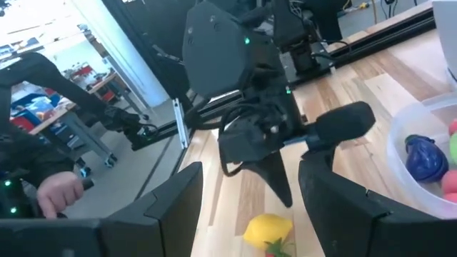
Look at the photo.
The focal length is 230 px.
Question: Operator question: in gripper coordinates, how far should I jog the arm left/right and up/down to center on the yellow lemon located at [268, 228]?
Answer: right 37 mm, down 154 mm

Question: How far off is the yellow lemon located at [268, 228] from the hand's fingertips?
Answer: 201 mm

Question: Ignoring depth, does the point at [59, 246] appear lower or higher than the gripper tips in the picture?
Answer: lower

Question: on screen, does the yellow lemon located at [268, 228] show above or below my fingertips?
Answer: below

